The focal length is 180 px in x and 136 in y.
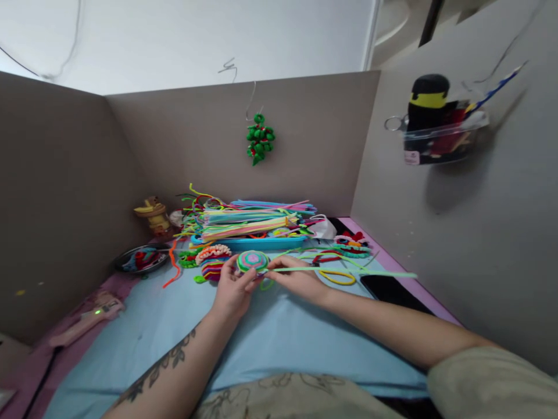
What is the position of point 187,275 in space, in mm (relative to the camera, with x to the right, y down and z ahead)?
(-248, 234, 469)

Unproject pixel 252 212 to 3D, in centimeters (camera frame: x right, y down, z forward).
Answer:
(-9.0, 1.4, 59.8)

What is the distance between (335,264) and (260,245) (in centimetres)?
21.8

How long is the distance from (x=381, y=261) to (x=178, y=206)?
0.780 m

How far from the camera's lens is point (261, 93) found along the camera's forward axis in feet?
1.751

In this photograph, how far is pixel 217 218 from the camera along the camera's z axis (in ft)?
1.792

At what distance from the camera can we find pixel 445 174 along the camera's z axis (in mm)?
354

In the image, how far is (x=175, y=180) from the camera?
25.95 inches

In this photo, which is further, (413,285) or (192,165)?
(192,165)

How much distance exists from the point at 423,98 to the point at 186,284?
63.5 centimetres

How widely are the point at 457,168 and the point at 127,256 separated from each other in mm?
801

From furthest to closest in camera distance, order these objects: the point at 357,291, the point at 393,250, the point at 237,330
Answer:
1. the point at 393,250
2. the point at 357,291
3. the point at 237,330

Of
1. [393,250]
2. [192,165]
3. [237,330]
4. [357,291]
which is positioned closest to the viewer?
[237,330]

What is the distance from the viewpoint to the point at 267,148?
1.722 feet

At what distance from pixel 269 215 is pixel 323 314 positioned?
371 mm

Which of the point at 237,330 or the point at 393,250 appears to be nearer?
the point at 237,330

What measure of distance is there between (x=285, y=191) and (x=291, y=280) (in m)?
0.570

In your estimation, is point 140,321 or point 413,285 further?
point 413,285

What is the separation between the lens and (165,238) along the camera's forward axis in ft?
2.098

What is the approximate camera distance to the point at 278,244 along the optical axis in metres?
0.557

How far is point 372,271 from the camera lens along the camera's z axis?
1.622ft

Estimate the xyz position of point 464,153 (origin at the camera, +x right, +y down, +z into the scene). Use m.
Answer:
(0.272, -0.110, 0.298)

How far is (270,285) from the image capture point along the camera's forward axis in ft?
1.430
